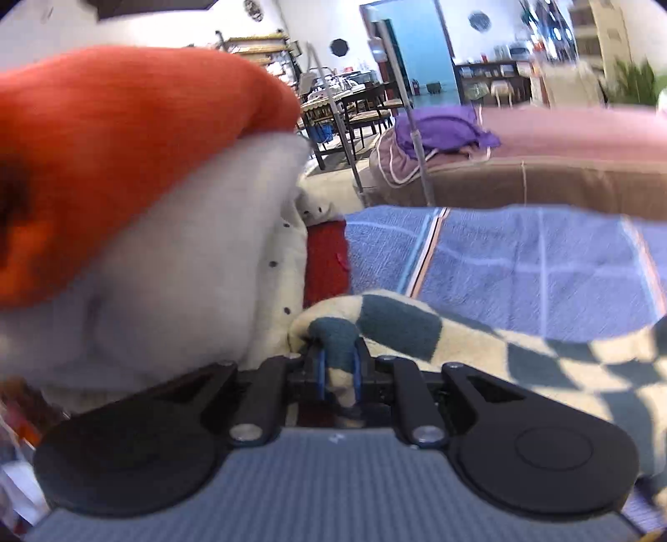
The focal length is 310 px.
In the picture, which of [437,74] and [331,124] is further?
[437,74]

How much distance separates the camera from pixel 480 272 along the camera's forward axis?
32.8cm

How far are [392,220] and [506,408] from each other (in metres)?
0.34

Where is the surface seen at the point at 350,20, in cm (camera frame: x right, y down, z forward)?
(20.8, -372.2, 355.7)

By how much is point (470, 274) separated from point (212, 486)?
0.34m

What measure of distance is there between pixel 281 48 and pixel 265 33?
36.8 centimetres

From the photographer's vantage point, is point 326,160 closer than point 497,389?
No

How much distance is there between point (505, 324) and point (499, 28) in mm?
4889

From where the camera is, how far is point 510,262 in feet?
1.07

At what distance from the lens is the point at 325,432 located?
60 mm

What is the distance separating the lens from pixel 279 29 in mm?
3678

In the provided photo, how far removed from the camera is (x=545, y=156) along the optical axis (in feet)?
2.01

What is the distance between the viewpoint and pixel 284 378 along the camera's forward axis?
0.284 ft

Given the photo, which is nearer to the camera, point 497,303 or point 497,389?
point 497,389

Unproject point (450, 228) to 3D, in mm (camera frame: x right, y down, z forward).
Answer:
(147, -52, 381)

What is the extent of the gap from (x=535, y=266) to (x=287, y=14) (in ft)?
17.69

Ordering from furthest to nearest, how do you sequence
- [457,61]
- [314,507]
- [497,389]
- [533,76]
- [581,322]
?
[457,61] > [533,76] > [581,322] > [497,389] > [314,507]

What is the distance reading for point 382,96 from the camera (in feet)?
11.28

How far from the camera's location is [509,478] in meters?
0.04

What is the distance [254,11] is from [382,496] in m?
4.93

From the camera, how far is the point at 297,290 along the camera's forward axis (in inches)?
6.85

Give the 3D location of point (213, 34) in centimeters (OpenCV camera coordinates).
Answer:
(-142.0, -270.7, 261.4)

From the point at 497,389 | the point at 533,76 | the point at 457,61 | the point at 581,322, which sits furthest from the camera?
the point at 457,61
